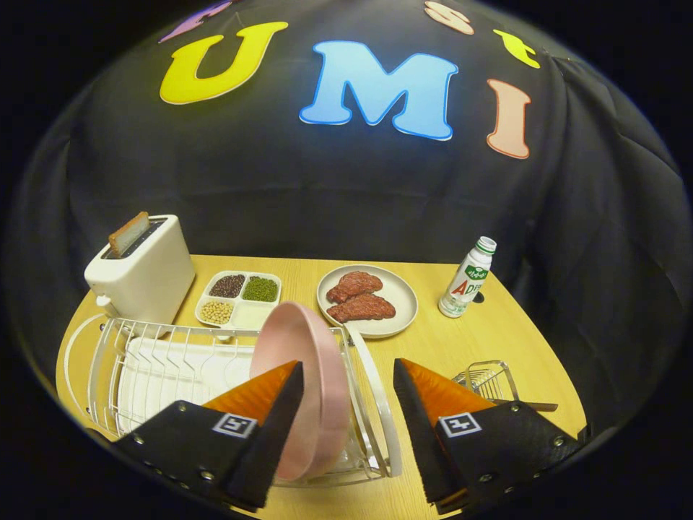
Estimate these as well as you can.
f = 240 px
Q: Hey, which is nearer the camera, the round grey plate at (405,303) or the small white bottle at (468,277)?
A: the small white bottle
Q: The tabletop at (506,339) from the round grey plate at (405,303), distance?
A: ~25.3 cm
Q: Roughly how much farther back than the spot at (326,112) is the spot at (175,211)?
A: 6.2 cm.
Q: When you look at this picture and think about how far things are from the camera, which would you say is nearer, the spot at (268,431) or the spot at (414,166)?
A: The spot at (268,431) is closer to the camera.
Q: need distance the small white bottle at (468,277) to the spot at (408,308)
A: Around 13.5 cm, point to point.
